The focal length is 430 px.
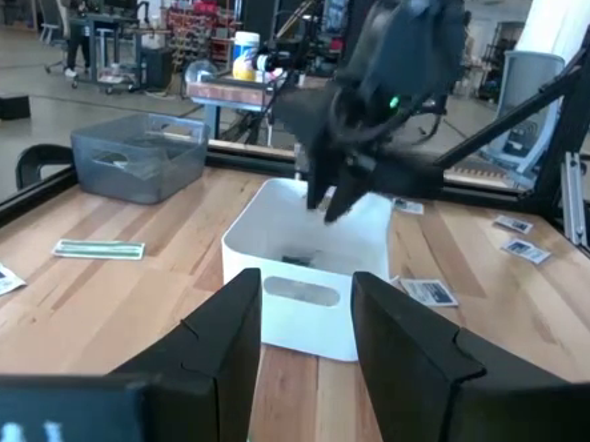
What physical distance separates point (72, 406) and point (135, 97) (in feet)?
15.280

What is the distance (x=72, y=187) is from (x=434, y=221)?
0.532 meters

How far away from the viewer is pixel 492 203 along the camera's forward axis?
29.47 inches

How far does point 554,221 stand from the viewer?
726 millimetres

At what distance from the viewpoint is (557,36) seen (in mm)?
3004

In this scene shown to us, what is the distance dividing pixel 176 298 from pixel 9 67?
5.348 meters

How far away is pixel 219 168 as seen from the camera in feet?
2.479

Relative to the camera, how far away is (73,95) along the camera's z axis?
431.7cm

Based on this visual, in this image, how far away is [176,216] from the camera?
55.8 cm

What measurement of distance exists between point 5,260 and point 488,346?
468mm

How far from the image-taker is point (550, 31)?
9.927ft

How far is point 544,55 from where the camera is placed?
270.7 cm

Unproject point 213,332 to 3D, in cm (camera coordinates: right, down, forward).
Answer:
(-1.3, 1.8, 7.0)

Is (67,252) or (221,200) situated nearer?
(67,252)

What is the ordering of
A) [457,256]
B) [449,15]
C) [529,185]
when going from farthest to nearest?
[529,185] → [457,256] → [449,15]

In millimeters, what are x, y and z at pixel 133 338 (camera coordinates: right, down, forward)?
(-129, 94, 338)

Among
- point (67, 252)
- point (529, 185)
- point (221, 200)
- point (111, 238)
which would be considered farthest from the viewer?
point (529, 185)

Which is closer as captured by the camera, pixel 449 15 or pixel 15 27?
pixel 449 15

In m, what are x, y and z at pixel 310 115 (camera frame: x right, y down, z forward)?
(0.013, -0.089, 0.362)

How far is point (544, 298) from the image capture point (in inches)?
19.13

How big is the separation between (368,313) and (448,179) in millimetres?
765

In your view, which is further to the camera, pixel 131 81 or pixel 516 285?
pixel 131 81

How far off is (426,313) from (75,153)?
584 mm
